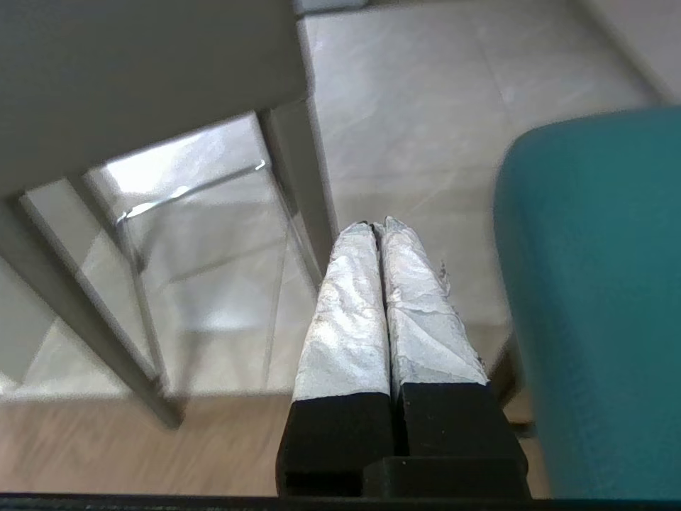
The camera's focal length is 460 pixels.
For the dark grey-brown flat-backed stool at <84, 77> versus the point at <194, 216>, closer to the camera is the dark grey-brown flat-backed stool at <84, 77>.
